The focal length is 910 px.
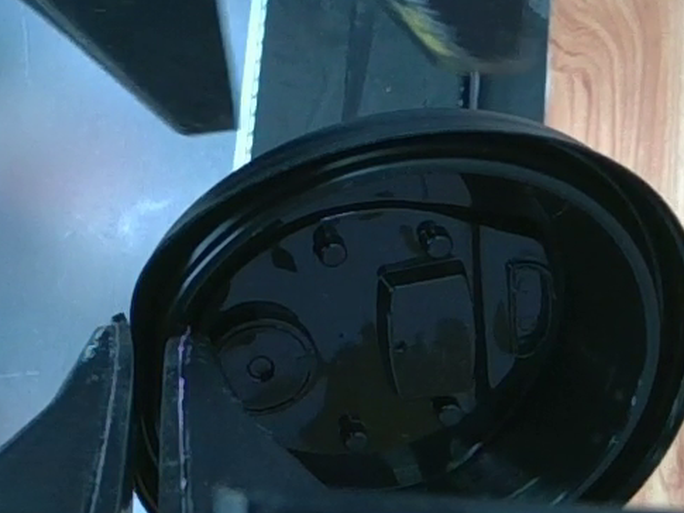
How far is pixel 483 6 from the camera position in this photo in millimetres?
117

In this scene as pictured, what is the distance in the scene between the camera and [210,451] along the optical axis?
3.69 inches

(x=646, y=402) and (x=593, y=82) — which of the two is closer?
(x=646, y=402)

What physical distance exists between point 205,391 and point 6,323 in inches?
20.01

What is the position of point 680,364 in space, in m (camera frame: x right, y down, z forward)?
(0.051, 0.017, 0.155)

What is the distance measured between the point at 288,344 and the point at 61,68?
507 millimetres

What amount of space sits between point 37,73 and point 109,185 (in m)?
0.121

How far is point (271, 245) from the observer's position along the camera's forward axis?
5.53 inches

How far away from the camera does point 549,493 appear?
16.1 cm

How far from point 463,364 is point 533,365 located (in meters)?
0.012

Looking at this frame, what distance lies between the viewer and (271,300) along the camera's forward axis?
0.146m

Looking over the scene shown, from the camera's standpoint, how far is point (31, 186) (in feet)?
1.943

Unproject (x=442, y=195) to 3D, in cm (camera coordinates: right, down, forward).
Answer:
(1.4, -0.9, 14.6)

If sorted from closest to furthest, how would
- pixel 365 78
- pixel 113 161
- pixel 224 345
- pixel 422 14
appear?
pixel 422 14, pixel 224 345, pixel 365 78, pixel 113 161

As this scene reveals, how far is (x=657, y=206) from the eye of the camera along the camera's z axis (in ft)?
0.472

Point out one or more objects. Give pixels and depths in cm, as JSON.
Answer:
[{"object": "round black plastic lid", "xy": [442, 316], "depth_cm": 15.6}]

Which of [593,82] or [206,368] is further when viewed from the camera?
[593,82]

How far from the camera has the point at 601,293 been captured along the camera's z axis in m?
0.155
